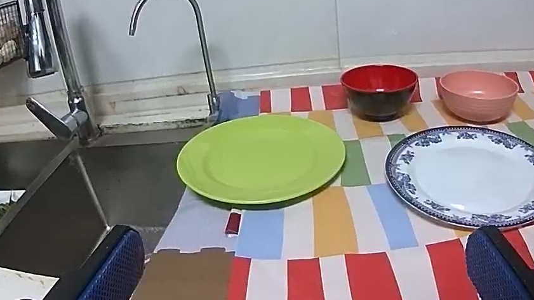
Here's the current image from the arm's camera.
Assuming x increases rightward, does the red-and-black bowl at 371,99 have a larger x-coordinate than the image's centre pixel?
yes

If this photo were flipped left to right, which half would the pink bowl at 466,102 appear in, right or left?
left

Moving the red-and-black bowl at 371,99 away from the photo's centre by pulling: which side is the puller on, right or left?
right

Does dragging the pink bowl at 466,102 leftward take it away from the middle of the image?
no

